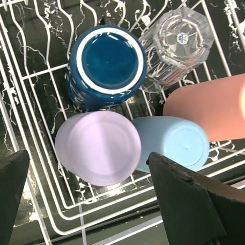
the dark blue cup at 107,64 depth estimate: 21.7 centimetres.
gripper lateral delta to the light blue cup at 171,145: Right by 7.8 centimetres.
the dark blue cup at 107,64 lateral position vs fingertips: Right by 1.7 centimetres.
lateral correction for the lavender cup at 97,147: Right by 0.6 centimetres.
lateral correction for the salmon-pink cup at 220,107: Right.
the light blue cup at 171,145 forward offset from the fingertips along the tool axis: 3.7 centimetres.
